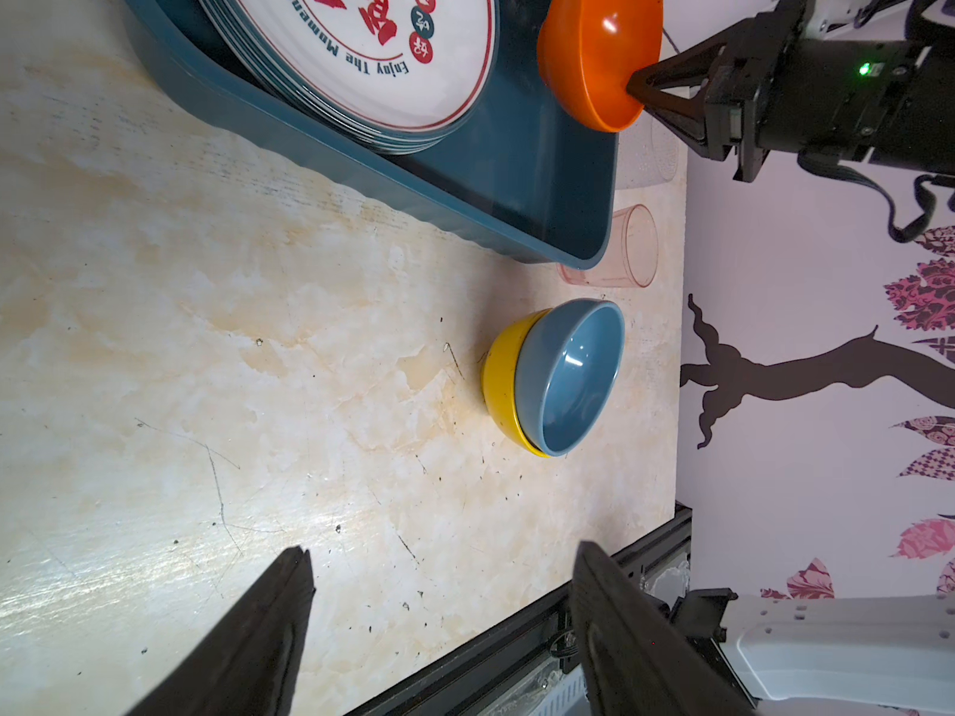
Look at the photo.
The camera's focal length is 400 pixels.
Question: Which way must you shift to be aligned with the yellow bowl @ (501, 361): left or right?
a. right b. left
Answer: a

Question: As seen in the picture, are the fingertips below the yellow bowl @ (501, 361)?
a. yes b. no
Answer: a

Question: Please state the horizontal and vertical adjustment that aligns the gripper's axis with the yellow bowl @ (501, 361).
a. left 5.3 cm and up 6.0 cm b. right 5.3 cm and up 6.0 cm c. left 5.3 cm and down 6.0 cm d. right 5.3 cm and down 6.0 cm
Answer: d

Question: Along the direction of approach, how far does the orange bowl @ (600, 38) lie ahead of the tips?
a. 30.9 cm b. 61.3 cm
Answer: a

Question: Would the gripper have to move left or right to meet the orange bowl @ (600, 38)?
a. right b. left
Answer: a

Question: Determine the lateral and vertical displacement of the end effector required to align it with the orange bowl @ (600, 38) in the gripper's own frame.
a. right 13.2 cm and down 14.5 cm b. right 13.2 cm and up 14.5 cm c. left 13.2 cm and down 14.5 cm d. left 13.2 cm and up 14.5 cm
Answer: b

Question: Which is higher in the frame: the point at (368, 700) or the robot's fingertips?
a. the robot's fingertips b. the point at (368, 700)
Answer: a

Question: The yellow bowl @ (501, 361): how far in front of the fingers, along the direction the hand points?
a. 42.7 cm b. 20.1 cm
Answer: b

